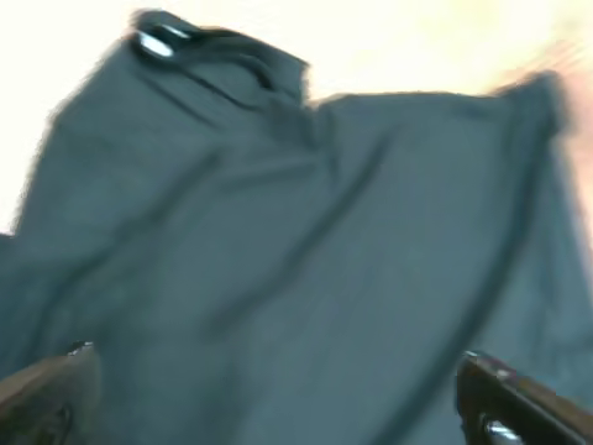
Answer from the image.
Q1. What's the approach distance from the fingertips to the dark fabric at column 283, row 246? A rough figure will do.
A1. 0.20 m in the pointing direction.

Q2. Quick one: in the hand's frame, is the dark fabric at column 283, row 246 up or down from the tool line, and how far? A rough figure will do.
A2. It's 0.08 m down in the gripper's frame.

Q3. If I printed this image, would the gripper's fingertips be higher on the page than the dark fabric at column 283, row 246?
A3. No.

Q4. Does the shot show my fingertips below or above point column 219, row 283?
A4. The fingertips appear below point column 219, row 283 in the shot.

